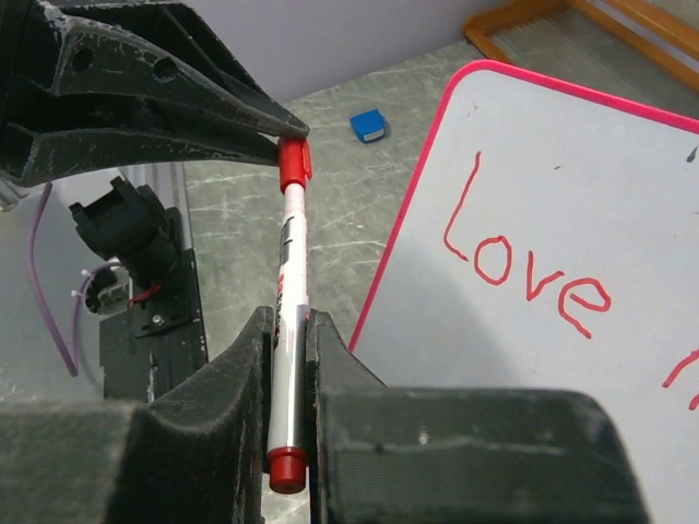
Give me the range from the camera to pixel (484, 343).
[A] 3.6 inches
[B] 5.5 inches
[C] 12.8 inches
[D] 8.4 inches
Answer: C
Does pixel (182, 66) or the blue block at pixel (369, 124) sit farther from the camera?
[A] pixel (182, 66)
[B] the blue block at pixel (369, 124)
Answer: B
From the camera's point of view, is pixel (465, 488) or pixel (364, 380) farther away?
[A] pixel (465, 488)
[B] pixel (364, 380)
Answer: B
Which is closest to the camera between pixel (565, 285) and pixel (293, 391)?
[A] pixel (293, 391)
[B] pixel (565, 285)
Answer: A
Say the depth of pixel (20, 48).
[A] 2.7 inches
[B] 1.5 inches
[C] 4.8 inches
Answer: C
